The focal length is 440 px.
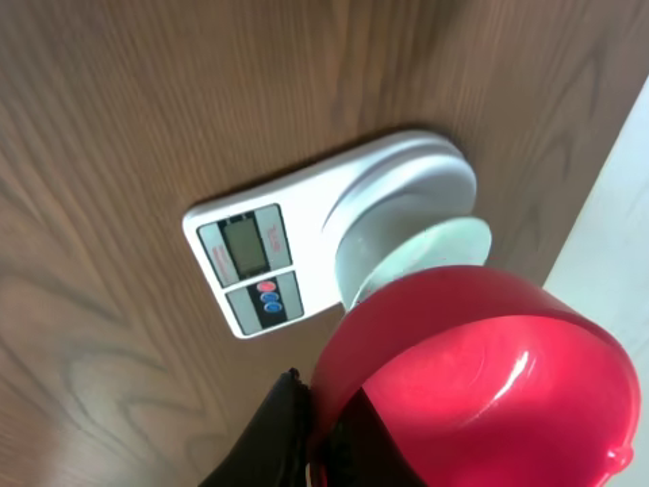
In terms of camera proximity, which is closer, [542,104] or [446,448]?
[446,448]

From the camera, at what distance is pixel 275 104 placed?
257 mm

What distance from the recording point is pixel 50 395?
1.103ft

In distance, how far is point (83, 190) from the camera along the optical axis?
236 millimetres

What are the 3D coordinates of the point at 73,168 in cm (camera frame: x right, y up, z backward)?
(-13.1, 3.9, -22.6)

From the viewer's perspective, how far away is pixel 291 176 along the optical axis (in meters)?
0.285

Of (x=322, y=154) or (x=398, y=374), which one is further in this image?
(x=322, y=154)

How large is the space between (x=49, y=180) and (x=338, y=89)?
0.170 m

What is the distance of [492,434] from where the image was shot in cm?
11.5

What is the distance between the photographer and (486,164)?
0.401 meters

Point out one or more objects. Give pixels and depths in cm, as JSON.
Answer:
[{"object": "scoop", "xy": [477, 386], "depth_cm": 11.3}]

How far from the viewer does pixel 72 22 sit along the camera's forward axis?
0.184 m

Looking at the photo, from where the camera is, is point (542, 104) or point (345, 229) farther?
point (542, 104)

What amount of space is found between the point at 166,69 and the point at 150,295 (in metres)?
0.165

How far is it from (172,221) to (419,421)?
0.213 metres

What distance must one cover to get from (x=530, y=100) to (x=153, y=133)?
11.94 inches

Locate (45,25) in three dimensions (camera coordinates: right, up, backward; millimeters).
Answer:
(-117, 91, -180)

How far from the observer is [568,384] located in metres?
0.105
